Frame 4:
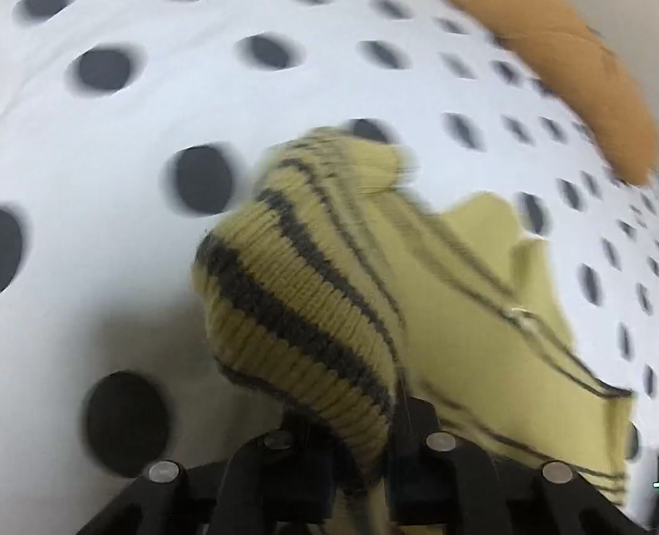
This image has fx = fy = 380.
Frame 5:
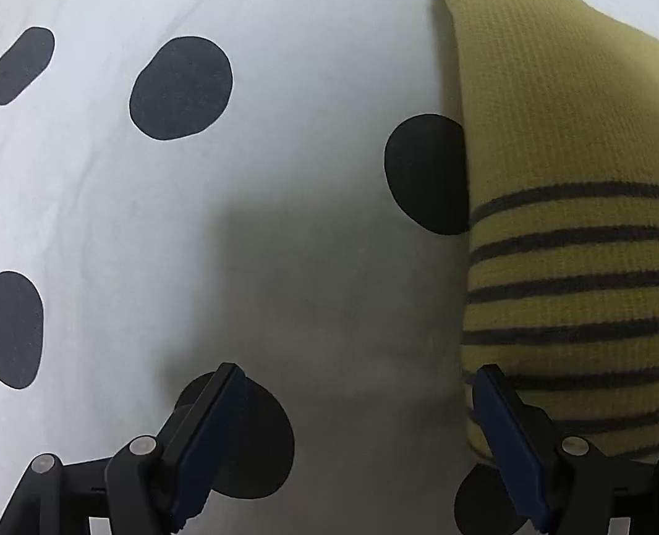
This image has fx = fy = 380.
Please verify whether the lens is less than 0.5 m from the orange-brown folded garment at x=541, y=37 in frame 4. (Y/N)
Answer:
N
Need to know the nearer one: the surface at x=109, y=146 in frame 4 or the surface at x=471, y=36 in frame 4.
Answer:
the surface at x=109, y=146 in frame 4
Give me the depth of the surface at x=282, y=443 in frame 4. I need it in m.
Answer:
0.076 m
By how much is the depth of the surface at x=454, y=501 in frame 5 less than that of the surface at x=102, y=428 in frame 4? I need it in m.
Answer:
0.023 m
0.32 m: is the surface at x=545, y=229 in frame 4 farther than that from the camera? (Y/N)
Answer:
Y
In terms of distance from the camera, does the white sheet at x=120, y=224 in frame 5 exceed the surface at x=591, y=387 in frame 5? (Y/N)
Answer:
Y
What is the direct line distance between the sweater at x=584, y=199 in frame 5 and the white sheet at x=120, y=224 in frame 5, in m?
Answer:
0.169 m
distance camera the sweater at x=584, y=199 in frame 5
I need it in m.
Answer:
0.105 m
